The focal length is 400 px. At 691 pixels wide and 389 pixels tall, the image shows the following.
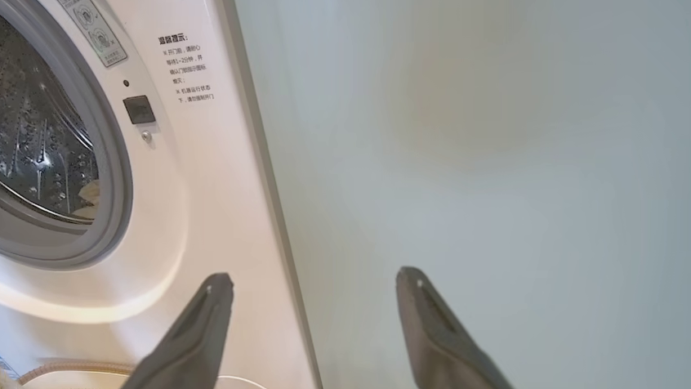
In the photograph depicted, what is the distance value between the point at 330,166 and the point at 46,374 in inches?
21.51

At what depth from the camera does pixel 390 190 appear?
315 millimetres

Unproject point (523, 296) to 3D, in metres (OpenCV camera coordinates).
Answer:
(0.157, 0.091, 0.353)

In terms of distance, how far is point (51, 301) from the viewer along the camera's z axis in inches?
19.08

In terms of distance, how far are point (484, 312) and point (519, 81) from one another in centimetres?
20.9

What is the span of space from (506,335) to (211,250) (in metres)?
0.296

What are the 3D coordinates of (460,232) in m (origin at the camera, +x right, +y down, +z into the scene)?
(0.093, 0.032, 0.327)

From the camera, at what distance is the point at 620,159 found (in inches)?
11.12

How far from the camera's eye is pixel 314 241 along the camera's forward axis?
0.351 metres

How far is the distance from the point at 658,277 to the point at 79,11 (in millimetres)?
501

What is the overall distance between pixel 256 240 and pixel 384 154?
0.146 meters

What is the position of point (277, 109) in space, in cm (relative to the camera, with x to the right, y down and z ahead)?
(-5.0, -6.1, 29.4)

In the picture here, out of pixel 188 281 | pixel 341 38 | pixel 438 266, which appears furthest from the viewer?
pixel 188 281

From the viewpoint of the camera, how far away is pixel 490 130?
11.12 inches

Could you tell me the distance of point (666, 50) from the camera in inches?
9.74

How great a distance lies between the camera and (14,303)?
48.3 cm

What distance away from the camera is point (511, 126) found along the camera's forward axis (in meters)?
0.279

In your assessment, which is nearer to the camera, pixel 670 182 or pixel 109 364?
pixel 670 182

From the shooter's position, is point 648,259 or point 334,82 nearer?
point 334,82

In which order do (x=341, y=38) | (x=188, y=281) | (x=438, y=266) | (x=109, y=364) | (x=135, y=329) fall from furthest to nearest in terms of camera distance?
(x=109, y=364)
(x=135, y=329)
(x=188, y=281)
(x=438, y=266)
(x=341, y=38)

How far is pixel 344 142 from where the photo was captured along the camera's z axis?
0.300 meters

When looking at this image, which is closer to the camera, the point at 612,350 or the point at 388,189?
the point at 388,189

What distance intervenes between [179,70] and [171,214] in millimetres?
151
